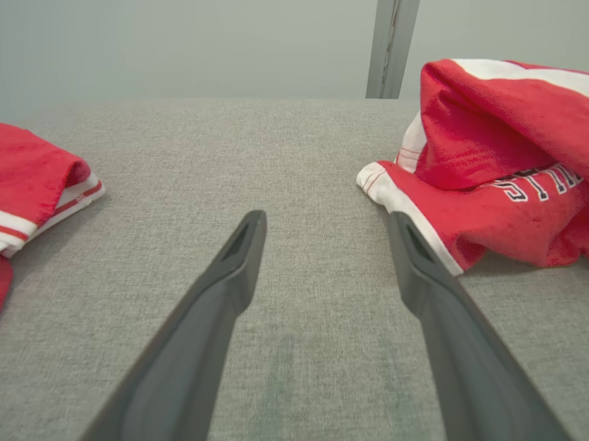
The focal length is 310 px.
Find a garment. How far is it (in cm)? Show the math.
Pixel: (548, 171)
Edge pixels: (538, 265), (539, 66)
Span in the image = sqrt((539 - 538)^2 + (265 - 66)^2) = 199 px
Real span: about 11.3 cm
Depth = focal length * real span / span in the image = 310 * 11.3 / 199 = 17.6 cm
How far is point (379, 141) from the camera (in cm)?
28.0
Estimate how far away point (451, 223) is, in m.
0.151
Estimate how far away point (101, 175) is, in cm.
23.3
